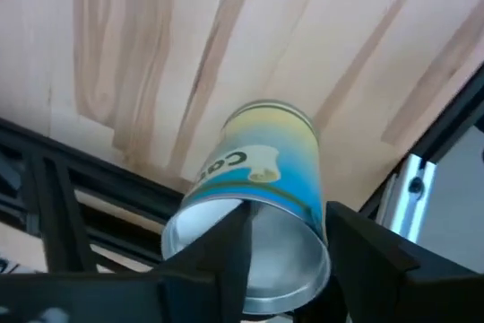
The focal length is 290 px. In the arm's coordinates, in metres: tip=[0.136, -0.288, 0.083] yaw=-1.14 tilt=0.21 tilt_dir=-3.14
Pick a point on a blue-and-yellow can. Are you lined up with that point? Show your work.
Blue-and-yellow can: pixel (263, 179)
Going straight down, the gripper lands at: (288, 211)
Gap right in the picture ≈ -0.010 m
Gap up in the picture ≈ 0.008 m
Picture right, in the arm's axes = (cos(yaw), sin(yaw)) = (cos(-1.14), sin(-1.14)) = (0.418, -0.909)
Picture up, in the arm's axes = (-sin(yaw), cos(yaw)) = (0.909, 0.418)
Move = gap right × picture right + gap up × picture up = -0.010 × (0.418, -0.909) + 0.008 × (0.909, 0.418) = (0.003, 0.012) m
Goal = tip + move = (0.136, -0.288) + (0.003, 0.012) = (0.139, -0.276) m
Distance to move = √(0.003² + 0.012²) = 0.012 m
Lined up (within 0.02 m)? 0.012 < 0.02, so yes
